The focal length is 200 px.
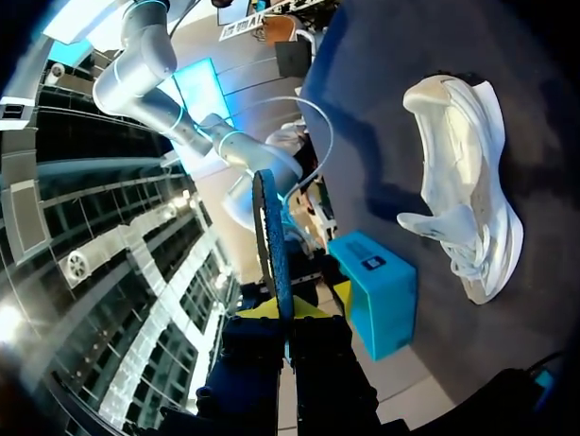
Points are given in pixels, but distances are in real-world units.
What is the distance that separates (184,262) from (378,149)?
17.309 feet

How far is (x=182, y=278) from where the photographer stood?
169.13 inches

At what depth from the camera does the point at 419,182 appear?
0.315 metres

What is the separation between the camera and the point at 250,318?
0.083 meters

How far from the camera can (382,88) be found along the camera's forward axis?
0.997 feet

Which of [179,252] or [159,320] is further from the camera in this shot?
[179,252]

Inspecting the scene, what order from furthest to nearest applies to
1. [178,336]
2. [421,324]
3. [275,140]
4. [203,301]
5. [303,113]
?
[203,301]
[178,336]
[275,140]
[303,113]
[421,324]

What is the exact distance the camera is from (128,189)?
3.565 metres

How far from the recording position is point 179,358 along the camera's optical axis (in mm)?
3001

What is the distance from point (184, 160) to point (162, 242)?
3232 mm

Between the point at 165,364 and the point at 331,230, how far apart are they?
4.030 metres

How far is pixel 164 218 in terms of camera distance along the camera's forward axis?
14.448 feet

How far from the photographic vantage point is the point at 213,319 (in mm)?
5017

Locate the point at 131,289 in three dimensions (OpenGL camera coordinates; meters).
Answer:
(-3.125, -1.412, -2.840)

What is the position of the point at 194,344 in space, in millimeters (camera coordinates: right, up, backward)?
(-2274, -3008, -3653)

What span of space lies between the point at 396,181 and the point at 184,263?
5.277 meters

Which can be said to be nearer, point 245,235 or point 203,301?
point 245,235

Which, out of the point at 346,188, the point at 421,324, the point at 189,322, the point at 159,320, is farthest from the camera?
the point at 189,322

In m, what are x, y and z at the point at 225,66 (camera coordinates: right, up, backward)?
(-0.646, 1.529, -1.513)

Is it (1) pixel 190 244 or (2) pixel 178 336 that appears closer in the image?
(2) pixel 178 336

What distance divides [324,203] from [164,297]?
383.5 cm

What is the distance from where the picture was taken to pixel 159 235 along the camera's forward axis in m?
4.058

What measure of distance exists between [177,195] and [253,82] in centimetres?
480.0
